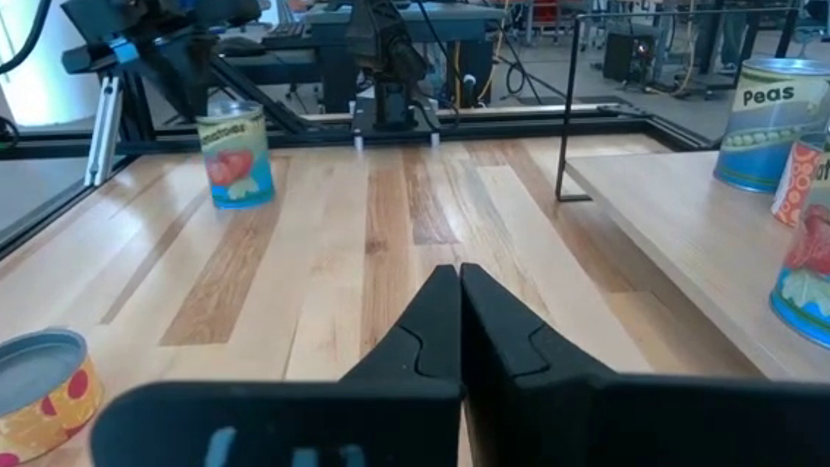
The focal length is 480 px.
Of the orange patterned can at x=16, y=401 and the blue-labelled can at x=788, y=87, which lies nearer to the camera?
orange patterned can

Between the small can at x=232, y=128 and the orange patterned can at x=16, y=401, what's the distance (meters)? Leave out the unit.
0.308

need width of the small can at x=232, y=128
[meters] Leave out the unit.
0.064

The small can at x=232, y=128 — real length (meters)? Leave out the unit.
0.111

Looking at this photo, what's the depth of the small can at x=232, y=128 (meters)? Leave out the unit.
0.488

